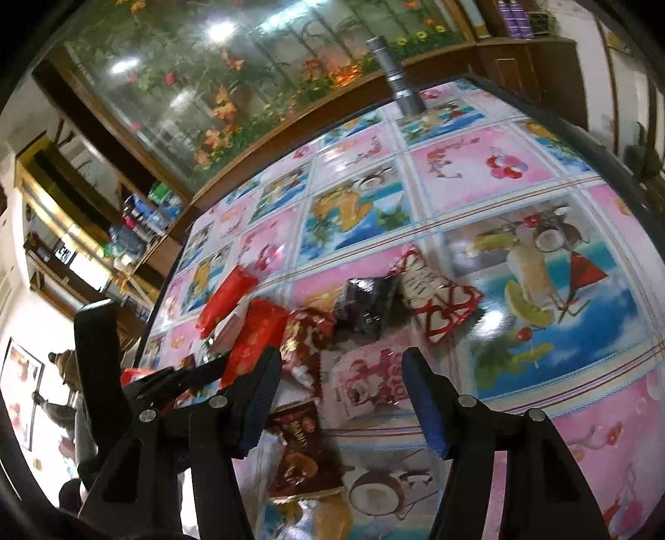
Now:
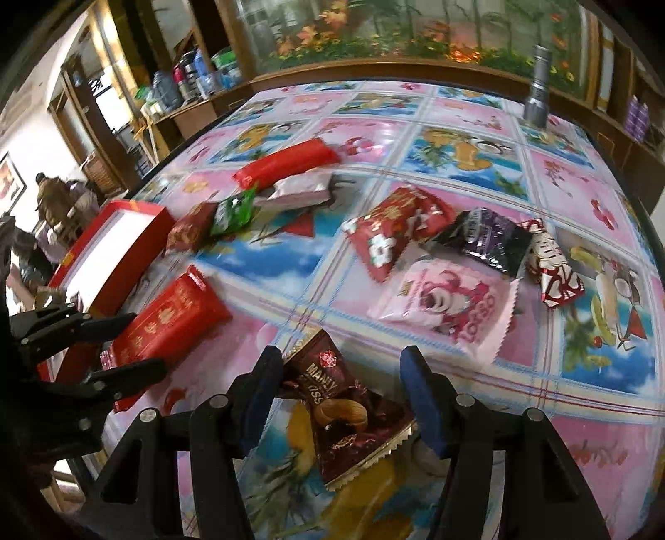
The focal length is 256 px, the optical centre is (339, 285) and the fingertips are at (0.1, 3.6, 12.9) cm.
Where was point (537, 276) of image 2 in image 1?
[417, 317]
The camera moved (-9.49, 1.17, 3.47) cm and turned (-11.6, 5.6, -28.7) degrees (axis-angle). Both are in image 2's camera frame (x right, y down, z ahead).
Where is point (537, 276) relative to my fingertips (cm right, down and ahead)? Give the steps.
Match in image 1: (417, 317)
Lens distortion: too large to triangulate
Depth by eye ≈ 12.4 cm
Right of the camera ≈ 12.3 cm
Down from the camera ≈ -0.6 cm
Offset = (right, down, depth) - fingertips = (12.3, -0.6, 12.4) - (0.1, 3.6, 12.9) = (12.2, -4.2, -0.5) cm
Would the fingertips close on that exact spot? no
